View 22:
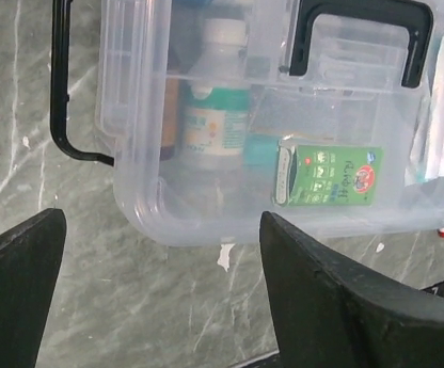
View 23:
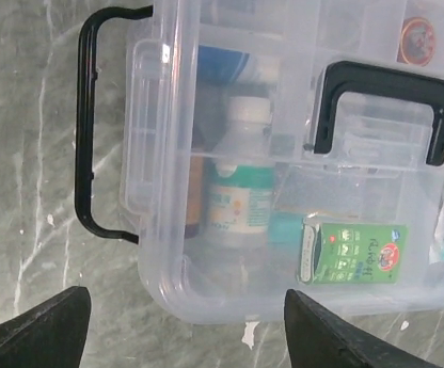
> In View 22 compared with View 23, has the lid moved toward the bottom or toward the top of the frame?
Toward the top.
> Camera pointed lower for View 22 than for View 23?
Yes.
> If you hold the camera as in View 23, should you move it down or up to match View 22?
Down.
